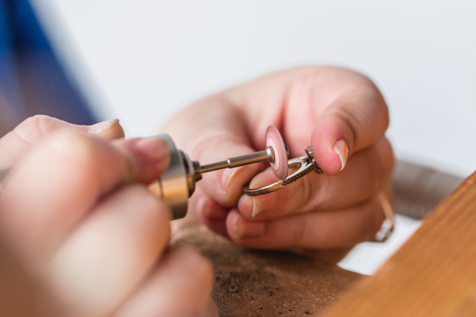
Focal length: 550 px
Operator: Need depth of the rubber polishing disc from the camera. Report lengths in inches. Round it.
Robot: approx. 8 inches
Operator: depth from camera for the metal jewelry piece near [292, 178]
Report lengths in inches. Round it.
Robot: approx. 9 inches
